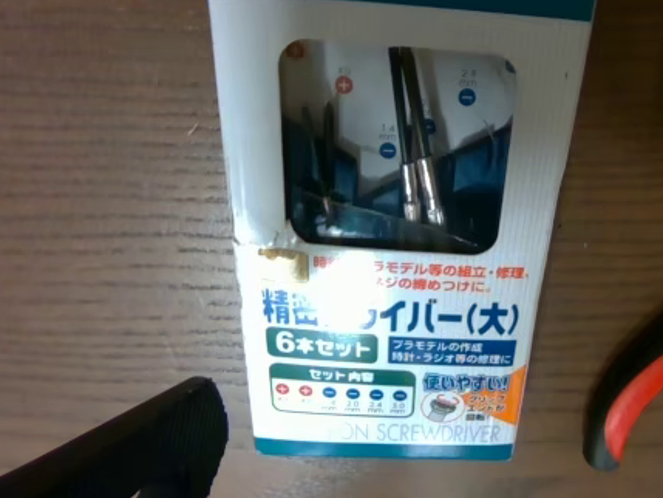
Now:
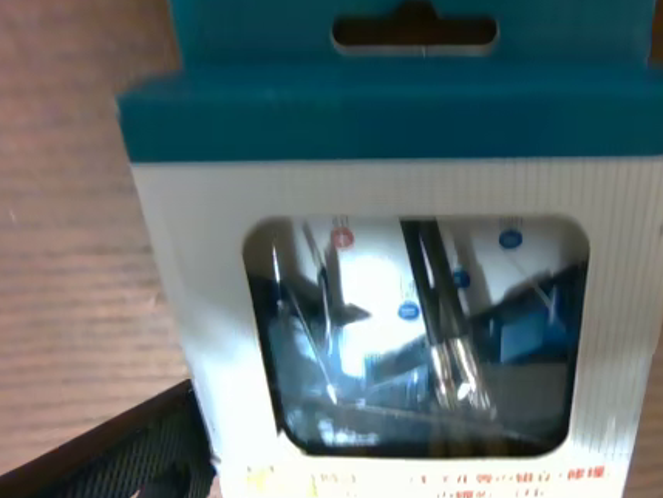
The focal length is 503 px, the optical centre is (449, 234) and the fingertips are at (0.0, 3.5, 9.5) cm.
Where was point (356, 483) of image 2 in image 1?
[339, 267]
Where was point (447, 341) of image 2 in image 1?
[415, 161]
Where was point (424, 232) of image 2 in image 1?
[405, 67]
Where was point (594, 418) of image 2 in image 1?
[516, 226]
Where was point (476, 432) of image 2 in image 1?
[431, 234]
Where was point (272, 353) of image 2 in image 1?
[290, 158]
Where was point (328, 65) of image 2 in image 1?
out of view
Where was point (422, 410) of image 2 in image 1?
[392, 214]
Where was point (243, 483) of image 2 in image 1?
[254, 264]
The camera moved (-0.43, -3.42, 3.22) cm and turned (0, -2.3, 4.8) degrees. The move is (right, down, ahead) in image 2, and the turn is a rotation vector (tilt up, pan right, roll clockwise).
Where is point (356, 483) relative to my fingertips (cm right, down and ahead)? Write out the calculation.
Same point in image 1: (339, 267)
Lens distortion: small
With the camera's turn undone = (339, 267) rotated by (0, 2.3, -4.8) degrees = (363, 275)
Shift in y = 275 − 483 = -208 px
Pixels from centre = 275 − 234 = 41 px
Depth = (focal length × move down − pixels from centre × move ahead) ÷ shift = (503 × (-3.42) − 41 × 3.22) ÷ (-208) = (-1720.26 − 132.02) ÷ (-208) = -1852.28 ÷ (-208) = 8.9 cm
Right of the camera = (x − centre x) × depth ÷ focal length = (356 − 449) × 8.9 ÷ 503 = -1.6 cm
Down from the camera = (y − centre y) × depth ÷ focal length = (483 − 234) × 8.9 ÷ 503 = 4.4 cm
Offset = (right, down, depth) − fingertips = (-1.6, 4.4, 8.9) − (0.0, 3.5, 9.5) = (-1.6, 0.9, -0.6) cm
If I closed now, would that point be between the fingertips? yes
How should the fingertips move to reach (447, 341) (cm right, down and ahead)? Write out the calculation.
Same point in image 1: (415, 161)
Lens distortion: small
With the camera's turn undone = (415, 161) rotated by (0, 2.3, -4.8) degrees = (429, 163)
Shift in y = 163 − 341 = -178 px
Pixels from centre = 163 − 234 = -71 px
Depth = (focal length × move down − pixels from centre × move ahead) ÷ shift = (503 × (-3.42) − (-71) × 3.22) ÷ (-178) = (-1720.26 − (-228.62)) ÷ (-178) = -1491.64 ÷ (-178) = 8.4 cm
Right of the camera = (x − centre x) × depth ÷ focal length = (447 − 449) × 8.4 ÷ 503 = 0.0 cm
Down from the camera = (y − centre y) × depth ÷ focal length = (341 − 234) × 8.4 ÷ 503 = 1.8 cm
Offset = (right, down, depth) − fingertips = (0.0, 1.8, 8.4) − (0.0, 3.5, 9.5) = (0.0, -1.7, -1.1) cm
If I closed now, would that point be between the fingertips? no
